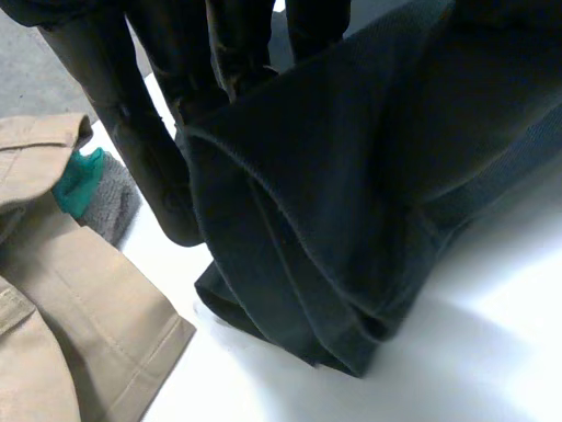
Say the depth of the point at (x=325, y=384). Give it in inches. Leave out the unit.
6.6
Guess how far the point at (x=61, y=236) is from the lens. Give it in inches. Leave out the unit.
10.2
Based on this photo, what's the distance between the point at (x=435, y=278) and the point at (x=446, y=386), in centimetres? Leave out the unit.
4.6
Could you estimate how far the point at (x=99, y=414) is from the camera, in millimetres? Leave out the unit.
190
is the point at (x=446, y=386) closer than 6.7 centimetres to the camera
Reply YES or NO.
NO.
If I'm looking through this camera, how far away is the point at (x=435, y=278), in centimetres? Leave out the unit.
17.8
